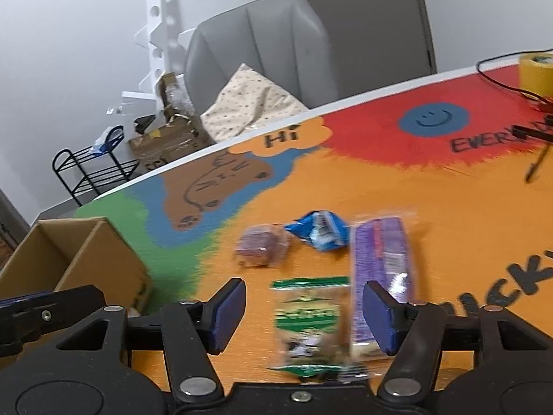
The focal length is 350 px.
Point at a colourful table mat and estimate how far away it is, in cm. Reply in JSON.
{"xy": [455, 221], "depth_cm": 29.4}
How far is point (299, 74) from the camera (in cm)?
101.1
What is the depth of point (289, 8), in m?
0.932
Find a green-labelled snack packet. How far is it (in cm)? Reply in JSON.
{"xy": [309, 321], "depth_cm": 23.9}
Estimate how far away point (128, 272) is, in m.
0.304
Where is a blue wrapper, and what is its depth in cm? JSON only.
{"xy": [320, 229], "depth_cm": 30.1}
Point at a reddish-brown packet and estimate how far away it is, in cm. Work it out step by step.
Location: (261, 249)
Edge pixels: (235, 247), (291, 244)
Size in pixels = √((291 − 235)² + (247 − 244)²) = 56 px
Physical size ≈ 5.2 cm
Distance from the camera = focal length × physical size / size in pixels = 350 × 5.2 / 56 = 32.5 cm
